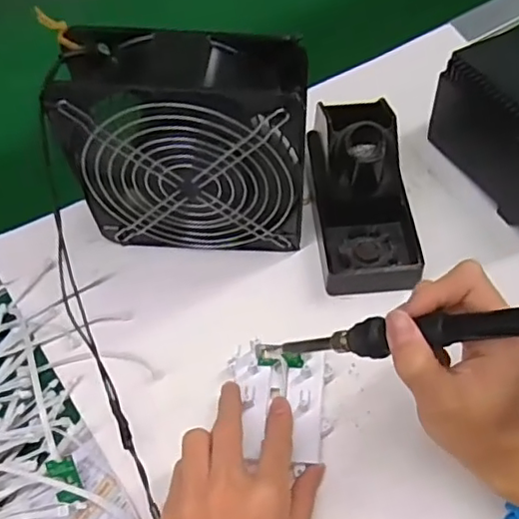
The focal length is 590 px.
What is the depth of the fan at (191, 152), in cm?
41.2
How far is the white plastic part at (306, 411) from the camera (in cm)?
38.6
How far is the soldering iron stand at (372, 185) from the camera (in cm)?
43.5
